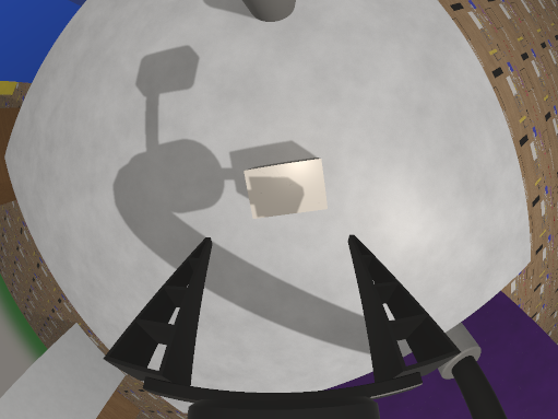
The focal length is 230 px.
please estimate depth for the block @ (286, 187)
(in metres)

0.187 m

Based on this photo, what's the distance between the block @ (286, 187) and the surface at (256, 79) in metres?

0.120 m

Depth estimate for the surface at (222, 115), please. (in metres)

0.221 m

